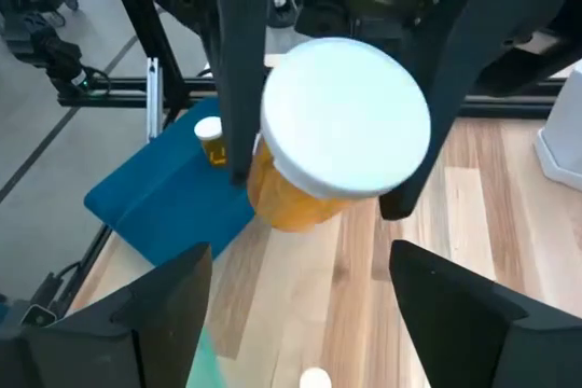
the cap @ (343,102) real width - 1.8 inches
